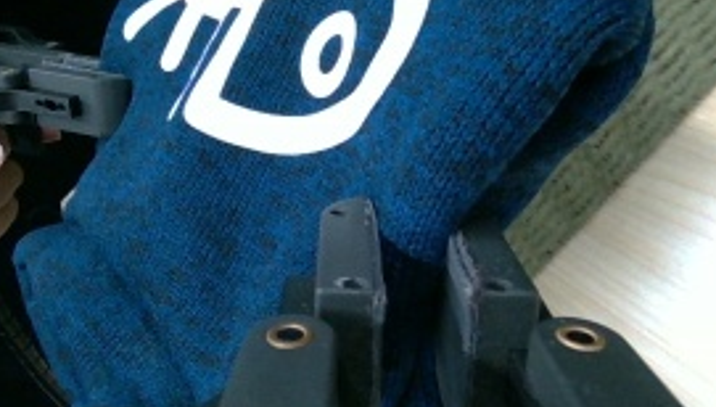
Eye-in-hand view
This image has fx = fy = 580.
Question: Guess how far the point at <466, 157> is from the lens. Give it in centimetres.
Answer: 9.4 cm

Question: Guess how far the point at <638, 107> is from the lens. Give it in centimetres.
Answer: 29.3 cm

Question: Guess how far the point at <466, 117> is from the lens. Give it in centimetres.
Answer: 9.4 cm

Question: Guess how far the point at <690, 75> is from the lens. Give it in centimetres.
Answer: 30.3 cm

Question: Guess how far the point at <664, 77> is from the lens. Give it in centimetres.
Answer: 29.3 cm

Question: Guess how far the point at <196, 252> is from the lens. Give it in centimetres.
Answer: 16.9 cm

